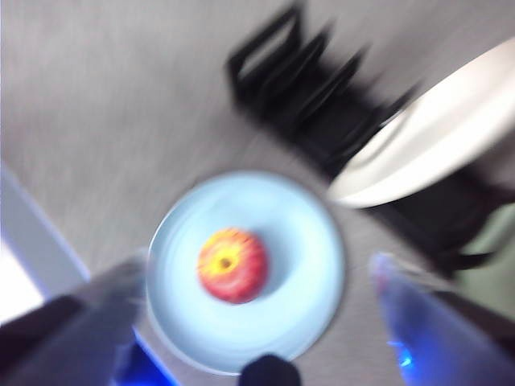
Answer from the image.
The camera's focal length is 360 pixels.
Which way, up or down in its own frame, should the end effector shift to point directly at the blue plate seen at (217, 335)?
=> Down
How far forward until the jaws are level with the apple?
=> 166 mm
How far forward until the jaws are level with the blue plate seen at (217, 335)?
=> 171 mm
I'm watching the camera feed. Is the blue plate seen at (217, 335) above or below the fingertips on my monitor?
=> Below
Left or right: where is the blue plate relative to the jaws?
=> Left
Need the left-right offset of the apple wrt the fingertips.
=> Left: 27 mm
